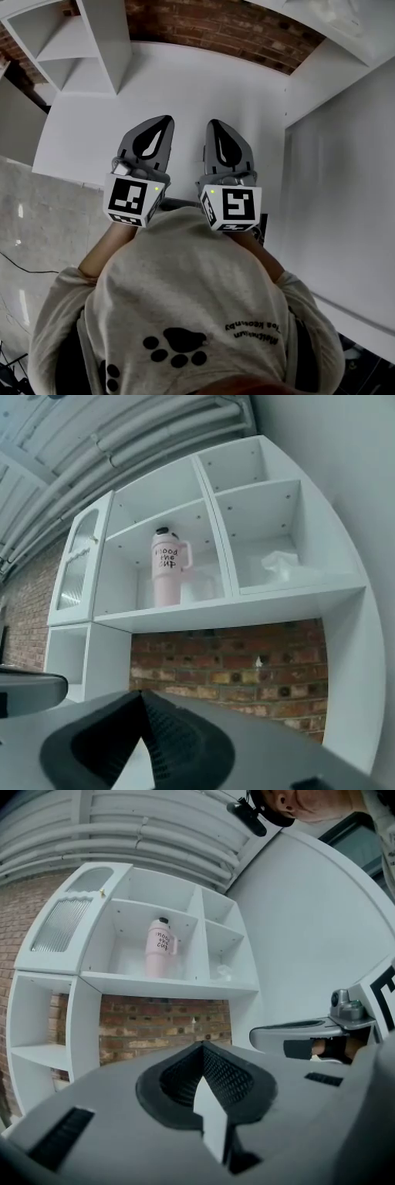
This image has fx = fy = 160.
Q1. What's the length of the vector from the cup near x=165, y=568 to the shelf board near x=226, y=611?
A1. 19.3cm.

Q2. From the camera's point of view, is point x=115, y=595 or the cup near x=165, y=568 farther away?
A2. Point x=115, y=595.

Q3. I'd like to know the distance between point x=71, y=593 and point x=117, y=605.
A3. 18.9cm.

